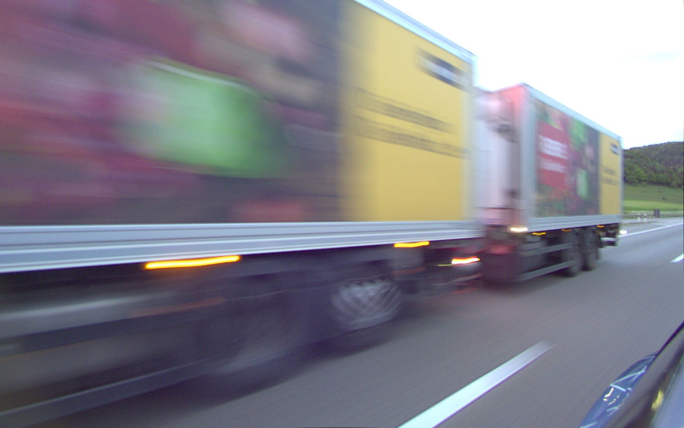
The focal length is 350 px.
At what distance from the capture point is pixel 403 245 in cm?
466

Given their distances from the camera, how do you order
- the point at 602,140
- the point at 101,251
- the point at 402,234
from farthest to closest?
the point at 602,140, the point at 402,234, the point at 101,251

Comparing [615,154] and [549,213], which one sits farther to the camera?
[615,154]

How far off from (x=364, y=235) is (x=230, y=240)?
1384 millimetres

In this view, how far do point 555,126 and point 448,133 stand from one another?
3926 millimetres

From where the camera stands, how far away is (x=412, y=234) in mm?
4097

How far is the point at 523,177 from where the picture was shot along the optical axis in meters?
6.38

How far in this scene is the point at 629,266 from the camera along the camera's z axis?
9.64 metres

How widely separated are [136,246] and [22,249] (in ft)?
1.78

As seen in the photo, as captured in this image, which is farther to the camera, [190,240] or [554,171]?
[554,171]

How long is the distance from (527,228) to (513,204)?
49 cm

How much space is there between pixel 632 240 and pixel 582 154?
13.9 metres

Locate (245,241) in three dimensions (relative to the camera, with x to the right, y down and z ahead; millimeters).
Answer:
(-691, 231, 2655)

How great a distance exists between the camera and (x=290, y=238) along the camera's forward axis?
9.63ft

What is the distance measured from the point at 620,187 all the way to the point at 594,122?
307 centimetres

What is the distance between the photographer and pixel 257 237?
274 cm

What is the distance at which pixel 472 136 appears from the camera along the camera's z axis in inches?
198

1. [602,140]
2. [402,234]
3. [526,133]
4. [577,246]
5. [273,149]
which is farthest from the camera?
[602,140]

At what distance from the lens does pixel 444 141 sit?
4.56m

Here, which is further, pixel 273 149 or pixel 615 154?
pixel 615 154

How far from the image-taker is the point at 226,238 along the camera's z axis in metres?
2.59

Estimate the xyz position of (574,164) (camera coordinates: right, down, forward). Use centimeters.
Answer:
(528, -96, 787)

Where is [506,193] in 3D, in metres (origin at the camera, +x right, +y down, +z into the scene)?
(3.17, -0.30, 6.64)
